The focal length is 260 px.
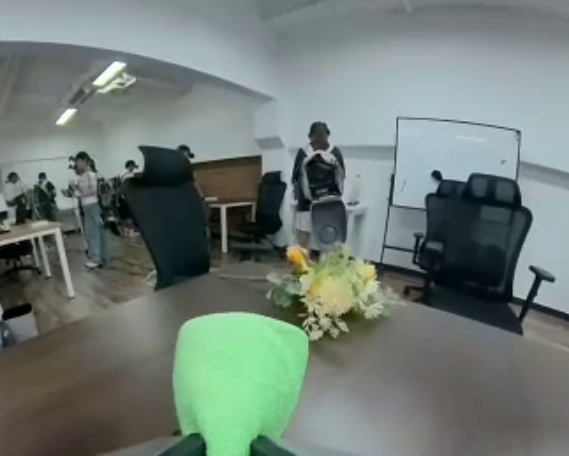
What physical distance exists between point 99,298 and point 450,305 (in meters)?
2.75

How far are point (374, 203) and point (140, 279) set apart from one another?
9.370 feet

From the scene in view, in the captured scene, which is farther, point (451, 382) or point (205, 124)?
point (205, 124)

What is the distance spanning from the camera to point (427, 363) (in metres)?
0.30

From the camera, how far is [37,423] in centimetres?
13.8

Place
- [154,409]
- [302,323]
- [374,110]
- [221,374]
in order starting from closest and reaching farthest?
1. [221,374]
2. [154,409]
3. [302,323]
4. [374,110]

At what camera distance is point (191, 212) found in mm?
1309

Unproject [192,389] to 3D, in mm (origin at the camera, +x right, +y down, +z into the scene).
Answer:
(-36, 65, 90)

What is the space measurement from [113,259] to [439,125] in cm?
429.3

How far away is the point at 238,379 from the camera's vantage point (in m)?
0.09

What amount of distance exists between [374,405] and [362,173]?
3.30 m

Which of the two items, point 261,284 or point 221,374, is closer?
point 221,374

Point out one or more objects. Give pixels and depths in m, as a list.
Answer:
- cloth (226, 446): 0.077 m

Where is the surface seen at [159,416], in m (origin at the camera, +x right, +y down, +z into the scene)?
(-0.112, 0.170, 0.184)

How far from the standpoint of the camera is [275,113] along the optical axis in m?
3.51

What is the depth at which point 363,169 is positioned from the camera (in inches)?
129.76

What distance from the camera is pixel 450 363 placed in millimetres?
304

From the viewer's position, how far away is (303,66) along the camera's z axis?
3.38 m
